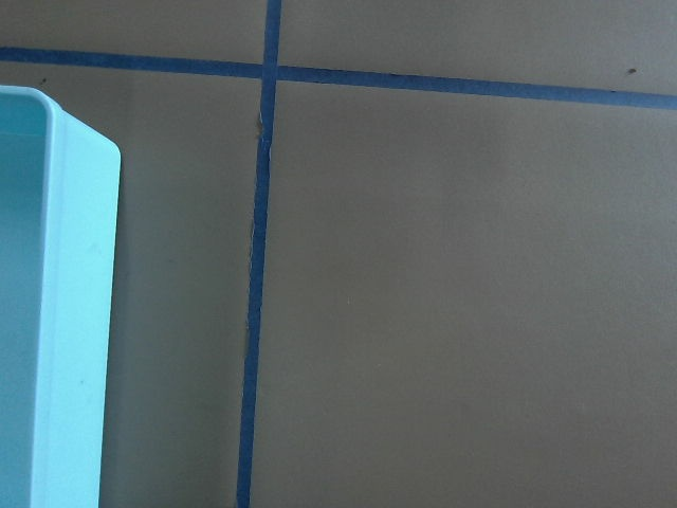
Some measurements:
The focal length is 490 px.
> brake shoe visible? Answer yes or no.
no
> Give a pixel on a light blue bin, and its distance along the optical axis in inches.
column 79, row 318, 11.6 in
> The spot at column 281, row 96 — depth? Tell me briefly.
Roughly 13.9 in from the viewpoint.
